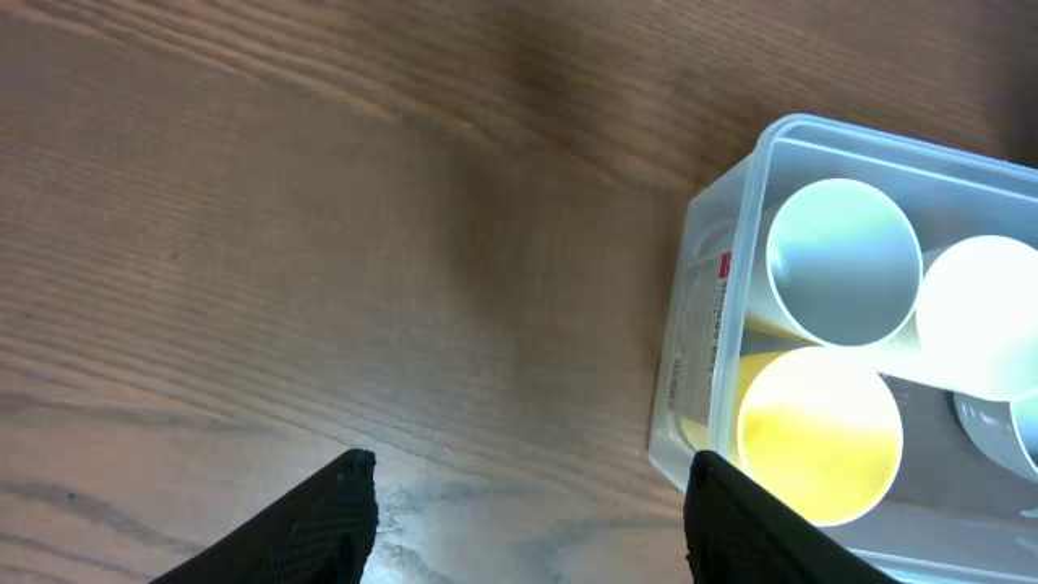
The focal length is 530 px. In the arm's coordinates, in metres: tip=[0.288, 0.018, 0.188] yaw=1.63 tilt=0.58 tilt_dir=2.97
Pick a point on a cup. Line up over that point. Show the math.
Cup: at (837, 258)
Going straight down, the gripper lands at: (464, 392)
Error right in the image ~ 0.178 m
Error up in the image ~ 0.071 m
Image right, in the arm's axes = (cos(yaw), sin(yaw)) = (cos(1.63), sin(1.63)) = (-0.059, 0.998)
Image up, in the arm's axes = (-sin(yaw), cos(yaw)) = (-0.998, -0.059)
Move = error right * image right + error up * image up = 0.178 * (-0.059, 0.998) + 0.071 * (-0.998, -0.059) = (-0.081, 0.173) m
Goal = tip + move = (0.288, 0.018) + (-0.081, 0.173) = (0.207, 0.191) m
Length of the move = sqrt((-0.081)**2 + 0.173**2) = 0.191 m
Lined up before moving (within 0.02 m)? 0.191 >= 0.02, so no
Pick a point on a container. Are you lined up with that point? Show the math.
Container: at (949, 529)
Going straight down, the gripper lands at: (464, 392)
Error right in the image ~ 0.301 m
Error up in the image ~ -0.083 m
Image right, in the arm's axes = (cos(yaw), sin(yaw)) = (cos(1.63), sin(1.63)) = (-0.059, 0.998)
Image up, in the arm's axes = (-sin(yaw), cos(yaw)) = (-0.998, -0.059)
Move = error right * image right + error up * image up = 0.301 * (-0.059, 0.998) + (-0.083) * (-0.998, -0.059) = (0.065, 0.305) m
Goal = tip + move = (0.288, 0.018) + (0.065, 0.305) = (0.353, 0.323) m
Length of the move = sqrt(0.065**2 + 0.305**2) = 0.312 m
Lined up (within 0.02 m)? 0.312 >= 0.02, so no
